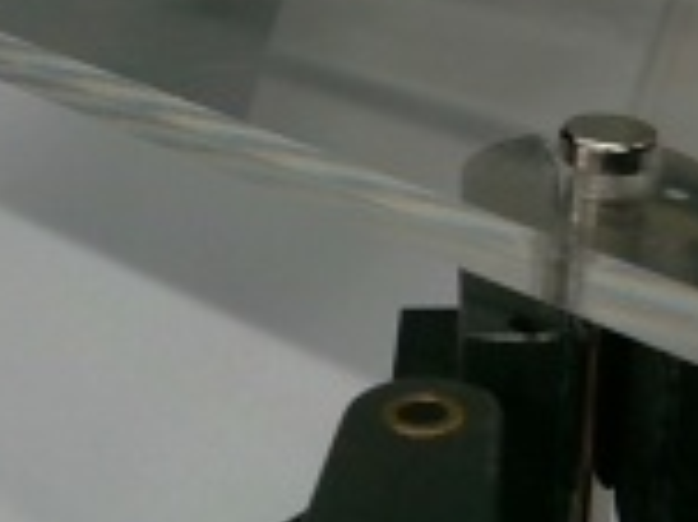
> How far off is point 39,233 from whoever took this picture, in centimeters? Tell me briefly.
Point 39,233 is at a depth of 25.3 centimeters.
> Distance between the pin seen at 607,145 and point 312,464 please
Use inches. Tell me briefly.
From the pin seen at 607,145 to point 312,464 it is 4.6 inches.
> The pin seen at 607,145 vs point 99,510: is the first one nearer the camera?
Yes
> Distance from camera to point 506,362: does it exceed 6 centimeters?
Yes
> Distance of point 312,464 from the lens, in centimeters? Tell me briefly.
The camera sees point 312,464 at a depth of 18.7 centimeters.
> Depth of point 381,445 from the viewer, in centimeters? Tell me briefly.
Point 381,445 sits 7.0 centimeters from the camera.
